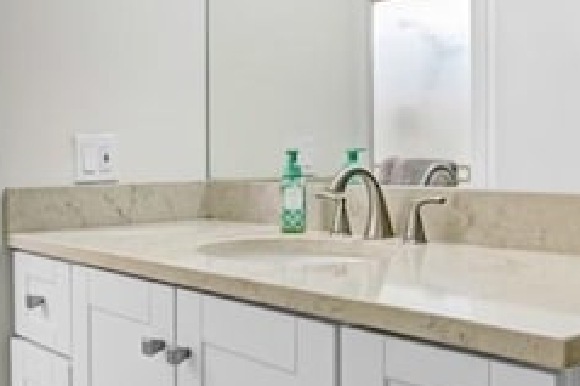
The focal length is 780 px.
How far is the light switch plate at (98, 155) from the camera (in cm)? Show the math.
Endpoints: (95, 133), (95, 182)
Actual size ≈ 12.4 cm
Size in pixels = 182 − 133 = 49 px
Depth = focal length × actual size ÷ size in pixels = 780 × 12.4 ÷ 49 = 197.4 cm
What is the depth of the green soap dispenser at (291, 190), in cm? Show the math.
Endpoints: (293, 148), (293, 234)
Actual size ≈ 20.9 cm
Size in pixels = 234 − 148 = 86 px
Depth = focal length × actual size ÷ size in pixels = 780 × 20.9 ÷ 86 = 189.6 cm
